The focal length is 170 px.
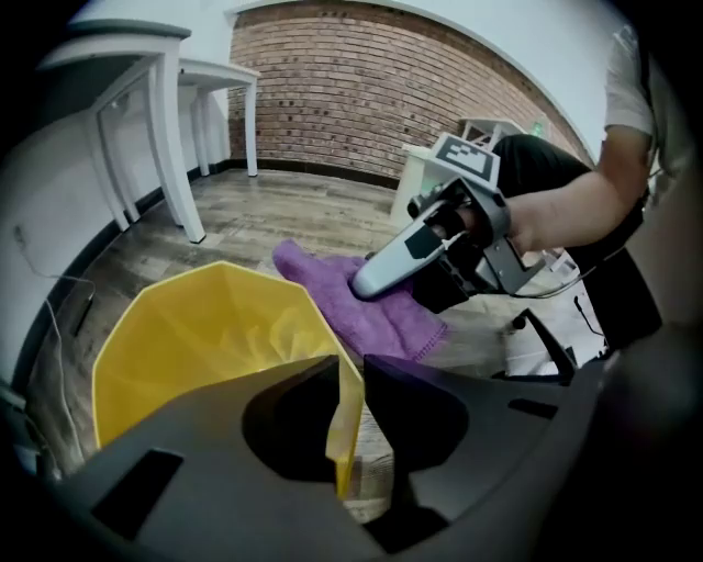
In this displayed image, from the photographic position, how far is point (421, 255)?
0.115 m

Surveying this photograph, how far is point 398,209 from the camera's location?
0.847 meters

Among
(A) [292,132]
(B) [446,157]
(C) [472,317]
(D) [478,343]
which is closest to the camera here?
(B) [446,157]

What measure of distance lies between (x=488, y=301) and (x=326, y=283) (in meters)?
0.797

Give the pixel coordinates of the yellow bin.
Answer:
[197,328]

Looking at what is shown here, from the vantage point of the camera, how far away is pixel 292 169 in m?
1.208

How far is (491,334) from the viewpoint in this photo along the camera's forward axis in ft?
1.630

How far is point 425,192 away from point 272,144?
1.517m

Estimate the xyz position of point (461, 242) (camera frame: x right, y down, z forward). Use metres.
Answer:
(0.095, -0.030, 0.128)

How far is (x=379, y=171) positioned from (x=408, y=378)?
1487mm

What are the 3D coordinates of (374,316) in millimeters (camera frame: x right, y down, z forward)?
(17, 31, 124)

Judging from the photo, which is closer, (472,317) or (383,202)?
(472,317)

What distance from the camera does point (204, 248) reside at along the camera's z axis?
1.668 feet

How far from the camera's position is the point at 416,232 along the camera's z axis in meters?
0.117

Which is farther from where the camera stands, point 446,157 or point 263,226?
point 263,226

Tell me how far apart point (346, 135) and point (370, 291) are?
4.647 feet

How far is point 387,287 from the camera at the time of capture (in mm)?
121

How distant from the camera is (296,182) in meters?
1.058
